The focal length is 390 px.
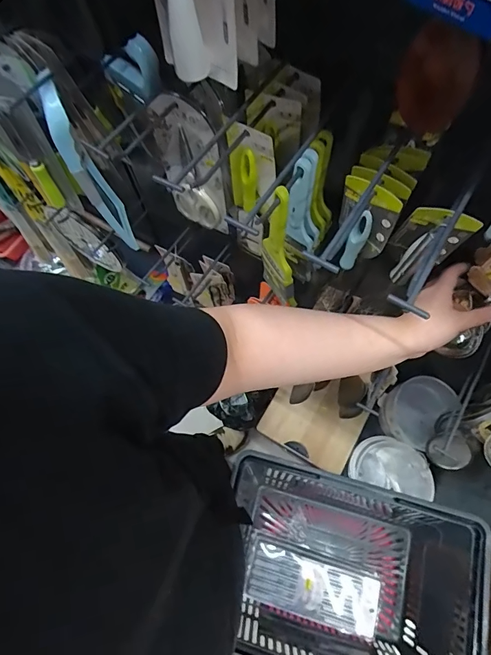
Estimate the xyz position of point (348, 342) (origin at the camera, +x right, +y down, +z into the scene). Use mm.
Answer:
(119, 18, 452)

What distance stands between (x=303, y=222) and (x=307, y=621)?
817 mm

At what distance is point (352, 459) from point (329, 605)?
45.0 cm

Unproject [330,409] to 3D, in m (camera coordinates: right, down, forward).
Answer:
(0.292, 0.280, 1.347)

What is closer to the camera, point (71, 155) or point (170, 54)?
point (170, 54)

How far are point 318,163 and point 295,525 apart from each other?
812 millimetres

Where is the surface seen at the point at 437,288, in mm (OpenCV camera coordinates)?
(249, -50, 510)

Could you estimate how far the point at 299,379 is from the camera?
0.468 meters

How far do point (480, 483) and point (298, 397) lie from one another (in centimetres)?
45.7

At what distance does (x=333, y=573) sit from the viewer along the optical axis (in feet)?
2.788

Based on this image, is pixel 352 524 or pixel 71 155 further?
pixel 352 524

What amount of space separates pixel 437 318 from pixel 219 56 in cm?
38.3

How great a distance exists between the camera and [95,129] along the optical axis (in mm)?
760

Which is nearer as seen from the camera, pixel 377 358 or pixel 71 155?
pixel 377 358

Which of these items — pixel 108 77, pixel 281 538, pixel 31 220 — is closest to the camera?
pixel 108 77

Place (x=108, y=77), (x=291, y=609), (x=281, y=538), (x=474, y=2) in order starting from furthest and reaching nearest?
(x=281, y=538) > (x=291, y=609) > (x=108, y=77) > (x=474, y=2)

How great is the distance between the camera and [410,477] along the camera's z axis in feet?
3.784

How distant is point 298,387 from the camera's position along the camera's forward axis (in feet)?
3.194

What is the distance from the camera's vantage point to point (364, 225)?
50.4 centimetres

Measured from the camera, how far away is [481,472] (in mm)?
924

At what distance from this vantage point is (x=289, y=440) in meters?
1.313

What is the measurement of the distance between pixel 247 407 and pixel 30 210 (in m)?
0.854

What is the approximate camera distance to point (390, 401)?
1256 millimetres
